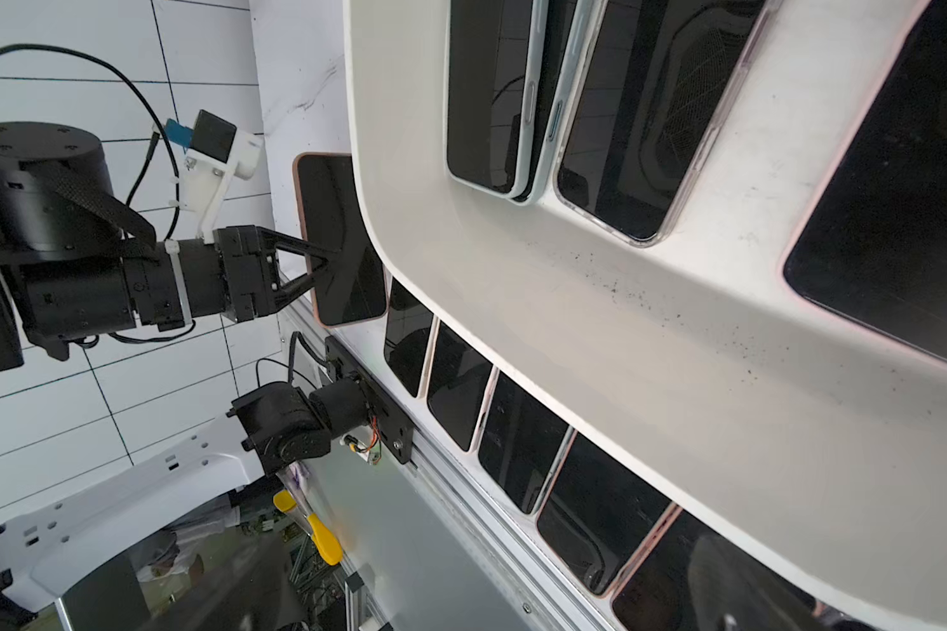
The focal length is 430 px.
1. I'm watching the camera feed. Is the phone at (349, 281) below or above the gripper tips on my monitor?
above
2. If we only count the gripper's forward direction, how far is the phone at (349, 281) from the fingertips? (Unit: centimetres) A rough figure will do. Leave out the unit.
31
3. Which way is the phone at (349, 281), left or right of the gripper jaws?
left
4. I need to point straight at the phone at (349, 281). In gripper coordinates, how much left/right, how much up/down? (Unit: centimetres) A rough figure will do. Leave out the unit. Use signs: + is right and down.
-14, 6
